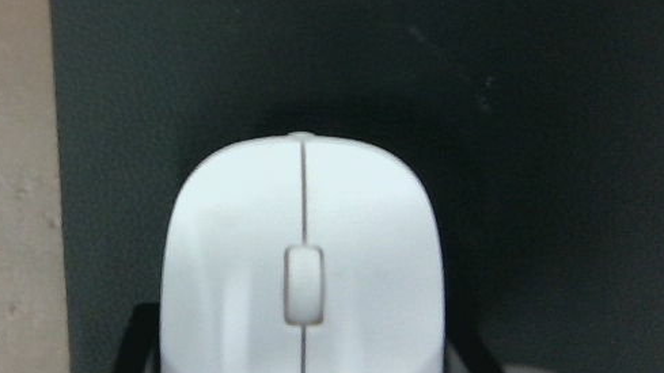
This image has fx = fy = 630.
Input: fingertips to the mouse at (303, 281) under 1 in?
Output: no
